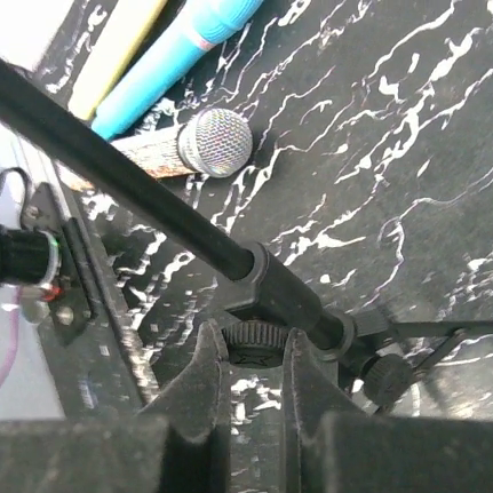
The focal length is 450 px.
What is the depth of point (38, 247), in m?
0.484
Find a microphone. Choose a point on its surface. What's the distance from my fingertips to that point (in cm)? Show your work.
Where the fingertips would meet: pixel (261, 338), depth ≈ 14.9 cm
Microphone: pixel (205, 23), depth ≈ 34.9 cm
Forward = object depth − fingertip depth = 34.9 − 14.9 = 20.0 cm
Right of the fingertips ≈ -4.6 cm
Down from the fingertips ≈ -22.0 cm
Distance = √(forward² + right² + down²) = √(20.0² + (-4.6)² + (-22.0)²) = 30.1 cm
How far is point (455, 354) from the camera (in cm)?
26.0
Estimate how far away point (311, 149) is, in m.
0.325
